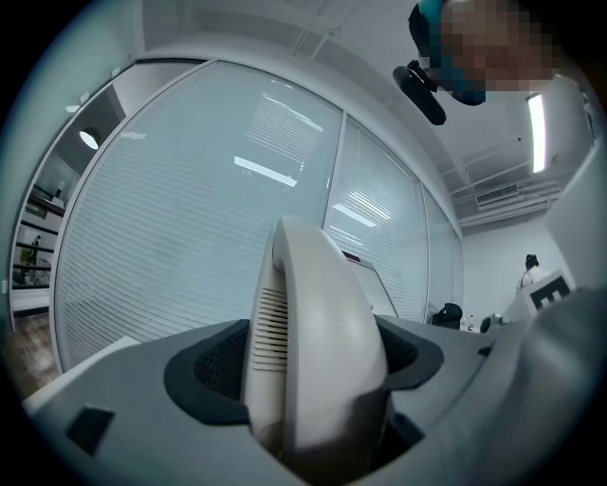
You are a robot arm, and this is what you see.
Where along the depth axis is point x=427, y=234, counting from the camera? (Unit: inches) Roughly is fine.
About 41 in.
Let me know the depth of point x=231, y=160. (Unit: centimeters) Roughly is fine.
Roughly 46 cm from the viewpoint.
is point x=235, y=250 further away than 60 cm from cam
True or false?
false
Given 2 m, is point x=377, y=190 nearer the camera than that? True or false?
true
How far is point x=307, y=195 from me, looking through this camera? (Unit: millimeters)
Depth: 585 mm.
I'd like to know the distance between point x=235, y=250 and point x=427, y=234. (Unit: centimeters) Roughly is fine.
roughly 146 cm
